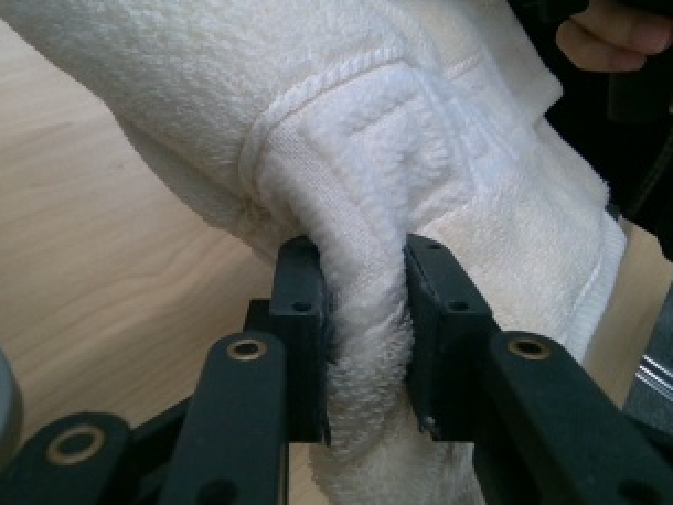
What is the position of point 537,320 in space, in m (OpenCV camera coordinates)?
(0.051, 0.017, 0.124)

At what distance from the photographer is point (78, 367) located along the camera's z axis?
0.764 ft

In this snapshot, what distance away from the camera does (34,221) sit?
0.935ft

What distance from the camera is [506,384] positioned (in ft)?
0.214

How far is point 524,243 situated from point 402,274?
0.058m

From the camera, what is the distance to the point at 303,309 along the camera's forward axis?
7.9cm

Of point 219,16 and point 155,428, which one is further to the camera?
point 219,16

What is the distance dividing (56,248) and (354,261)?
9.91 inches

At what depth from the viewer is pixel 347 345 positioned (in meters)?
0.089

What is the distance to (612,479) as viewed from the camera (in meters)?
0.049

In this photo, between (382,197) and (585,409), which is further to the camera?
(382,197)

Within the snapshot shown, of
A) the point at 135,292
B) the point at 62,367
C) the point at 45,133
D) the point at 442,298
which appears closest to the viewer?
the point at 442,298

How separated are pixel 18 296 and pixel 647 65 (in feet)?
1.042

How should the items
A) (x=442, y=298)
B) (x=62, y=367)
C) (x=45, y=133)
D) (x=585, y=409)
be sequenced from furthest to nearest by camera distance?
(x=45, y=133)
(x=62, y=367)
(x=442, y=298)
(x=585, y=409)

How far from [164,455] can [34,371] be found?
0.204m

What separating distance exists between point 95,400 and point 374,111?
0.663ft

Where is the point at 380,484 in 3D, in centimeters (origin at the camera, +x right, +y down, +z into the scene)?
(0.8, 4.3, 9.0)

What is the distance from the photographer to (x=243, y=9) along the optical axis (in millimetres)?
89

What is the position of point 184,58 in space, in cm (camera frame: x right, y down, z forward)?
(-2.7, -3.5, 8.4)

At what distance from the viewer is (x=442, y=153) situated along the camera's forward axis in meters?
0.114

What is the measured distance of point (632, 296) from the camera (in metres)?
0.370

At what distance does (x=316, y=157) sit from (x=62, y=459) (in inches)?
2.46

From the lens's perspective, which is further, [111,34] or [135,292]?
[135,292]
